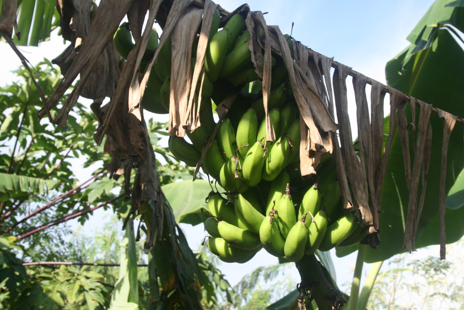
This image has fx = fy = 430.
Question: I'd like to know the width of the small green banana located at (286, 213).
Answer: 0.033 meters.

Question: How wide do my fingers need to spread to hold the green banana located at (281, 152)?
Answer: 0.034 meters.

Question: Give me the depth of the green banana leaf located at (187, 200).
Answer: 1.632 meters.

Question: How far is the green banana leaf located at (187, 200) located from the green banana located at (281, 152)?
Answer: 0.866 meters.

